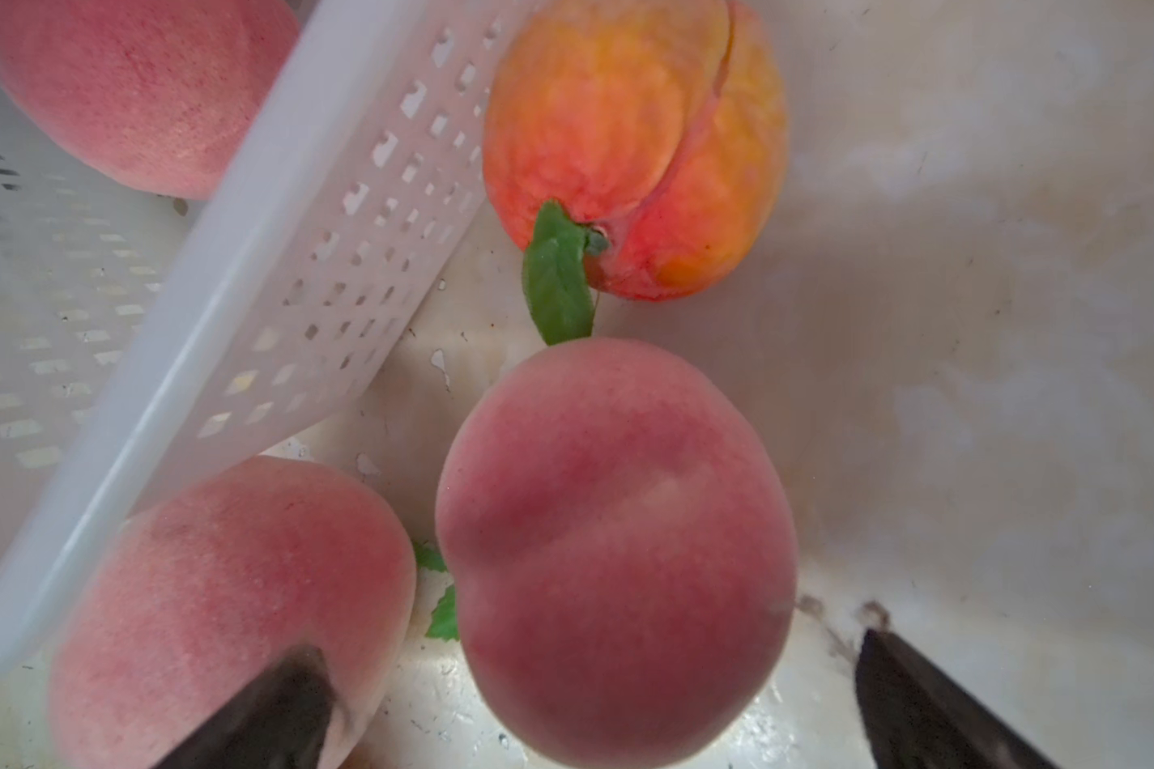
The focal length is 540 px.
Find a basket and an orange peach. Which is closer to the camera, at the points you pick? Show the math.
Basket: pixel (77, 352), depth ≈ 15.0 cm
Orange peach: pixel (638, 106), depth ≈ 10.6 cm
Compare the depths: 10.6 < 15.0
Closer to the camera: orange peach
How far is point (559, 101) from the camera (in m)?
0.11
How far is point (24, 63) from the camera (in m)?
0.15
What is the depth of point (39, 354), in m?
0.14
